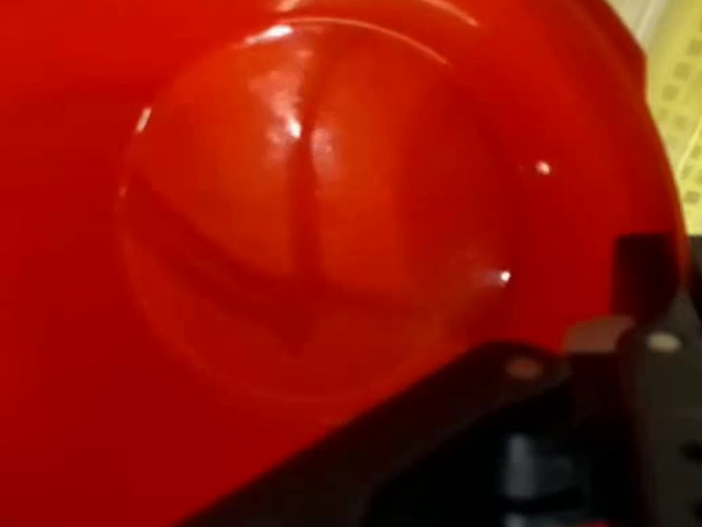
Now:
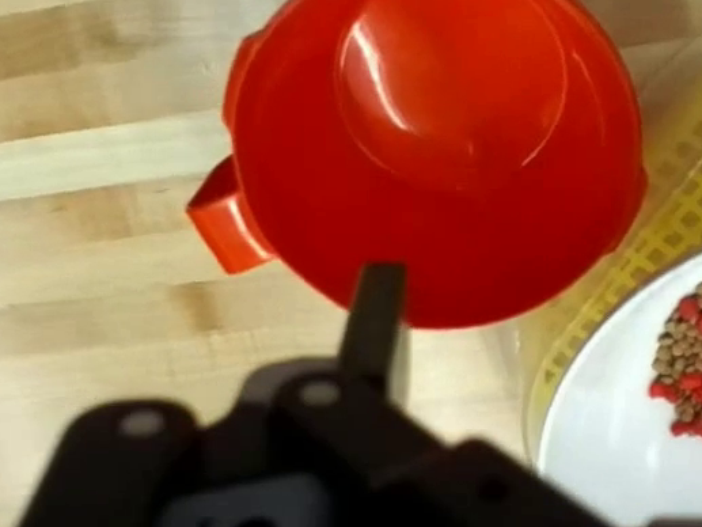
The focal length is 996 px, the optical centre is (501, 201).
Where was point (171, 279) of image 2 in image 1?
hidden
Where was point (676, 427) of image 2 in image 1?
out of view
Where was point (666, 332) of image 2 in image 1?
out of view
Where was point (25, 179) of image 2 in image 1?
hidden
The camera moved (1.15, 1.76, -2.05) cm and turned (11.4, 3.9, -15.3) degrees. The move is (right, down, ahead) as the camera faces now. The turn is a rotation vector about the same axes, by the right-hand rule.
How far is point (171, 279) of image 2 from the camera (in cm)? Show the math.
Match in image 1: hidden, so can't triangulate
Depth ≈ 45.2 cm
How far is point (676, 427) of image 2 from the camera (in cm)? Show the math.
Match in image 1: out of view, so can't triangulate
Depth ≈ 37.8 cm
